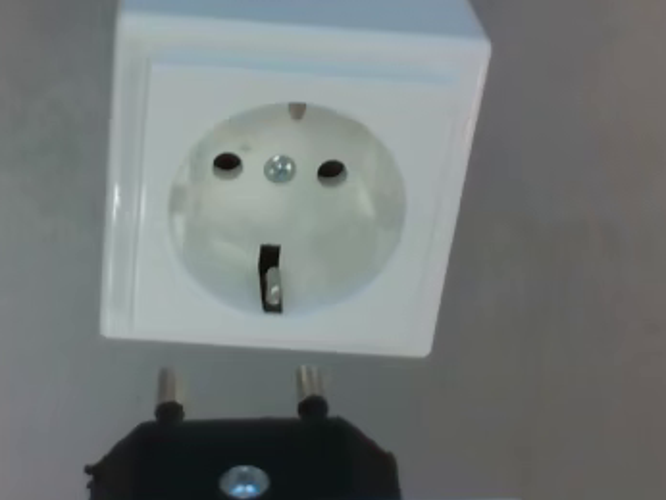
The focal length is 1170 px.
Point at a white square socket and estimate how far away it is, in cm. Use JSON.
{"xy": [297, 97], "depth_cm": 18.4}
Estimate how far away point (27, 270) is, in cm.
25.6
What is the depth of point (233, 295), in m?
0.204
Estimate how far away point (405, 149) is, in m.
0.189
